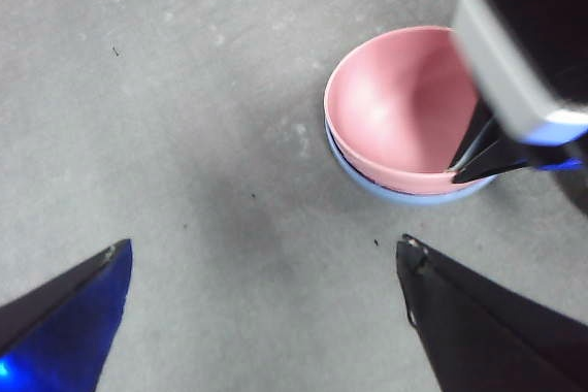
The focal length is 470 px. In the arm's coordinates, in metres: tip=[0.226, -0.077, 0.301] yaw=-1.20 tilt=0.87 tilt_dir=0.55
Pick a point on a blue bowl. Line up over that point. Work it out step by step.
Blue bowl: pixel (398, 197)
Spot straight below the gripper: (342, 357)
Error right in the picture ≈ 0.061 m
Error up in the picture ≈ 0.123 m
Picture right, in the arm's axes = (cos(yaw), sin(yaw)) = (cos(-1.20), sin(-1.20)) = (0.362, -0.932)
Picture up, in the arm's axes = (-sin(yaw), cos(yaw)) = (0.932, 0.362)
Move = error right × picture right + error up × picture up = 0.061 × (0.362, -0.932) + 0.123 × (0.932, 0.362) = (0.137, -0.012) m
New position = tip + move = (0.226, -0.077) + (0.137, -0.012) = (0.363, -0.089) m
Distance to move = √(0.137² + (-0.012)²) = 0.138 m
Lined up before the move (within 0.02 m)? 0.138 ≥ 0.02, so no
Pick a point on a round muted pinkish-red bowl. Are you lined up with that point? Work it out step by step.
Round muted pinkish-red bowl: pixel (400, 97)
Spot straight below the gripper: (342, 357)
Error right in the picture ≈ 0.077 m
Error up in the picture ≈ 0.225 m
Picture right, in the arm's axes = (cos(yaw), sin(yaw)) = (cos(-1.20), sin(-1.20)) = (0.362, -0.932)
Picture up, in the arm's axes = (-sin(yaw), cos(yaw)) = (0.932, 0.362)
Move = error right × picture right + error up × picture up = 0.077 × (0.362, -0.932) + 0.225 × (0.932, 0.362) = (0.238, 0.010) m
New position = tip + move = (0.226, -0.077) + (0.238, 0.010) = (0.464, -0.067) m
Distance to move = √(0.238² + 0.010²) = 0.238 m
Lined up (within 0.02 m)? 0.238 ≥ 0.02, so no
